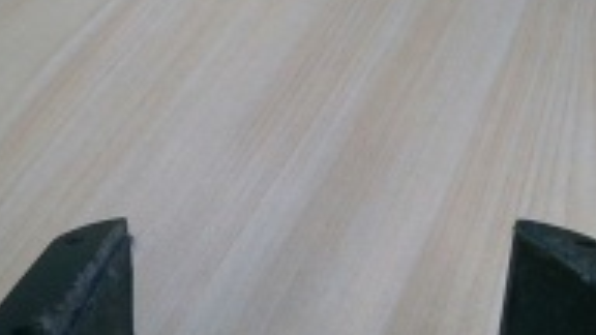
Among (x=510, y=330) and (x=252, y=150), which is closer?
(x=510, y=330)

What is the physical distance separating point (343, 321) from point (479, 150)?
0.063 meters

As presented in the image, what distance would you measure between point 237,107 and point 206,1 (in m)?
0.049

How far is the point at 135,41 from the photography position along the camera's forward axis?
0.691 feet

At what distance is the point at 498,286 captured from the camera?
0.157m

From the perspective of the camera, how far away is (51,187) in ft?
0.572

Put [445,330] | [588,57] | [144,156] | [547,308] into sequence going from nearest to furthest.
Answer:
[547,308]
[445,330]
[144,156]
[588,57]

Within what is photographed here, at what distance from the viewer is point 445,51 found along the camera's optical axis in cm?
20.8

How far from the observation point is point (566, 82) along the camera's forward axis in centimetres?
19.9

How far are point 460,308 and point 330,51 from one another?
9.1 cm

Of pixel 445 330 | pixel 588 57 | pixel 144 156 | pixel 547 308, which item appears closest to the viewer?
pixel 547 308

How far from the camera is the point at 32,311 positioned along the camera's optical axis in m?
0.071

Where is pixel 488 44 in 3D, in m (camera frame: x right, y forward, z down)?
(0.057, 0.210, -0.036)

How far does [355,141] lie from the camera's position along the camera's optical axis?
18.5cm

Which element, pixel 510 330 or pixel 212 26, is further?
pixel 212 26

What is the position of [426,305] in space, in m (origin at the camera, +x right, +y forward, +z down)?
(0.029, 0.153, 0.032)

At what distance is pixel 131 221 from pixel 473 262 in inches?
3.31

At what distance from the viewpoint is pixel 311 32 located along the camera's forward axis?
8.39 inches

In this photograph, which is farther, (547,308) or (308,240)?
(308,240)

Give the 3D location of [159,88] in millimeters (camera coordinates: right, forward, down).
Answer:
(-41, 198, -23)

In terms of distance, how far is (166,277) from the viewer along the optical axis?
15.7 centimetres

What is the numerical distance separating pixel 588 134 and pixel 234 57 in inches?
4.02

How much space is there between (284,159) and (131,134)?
4.3cm
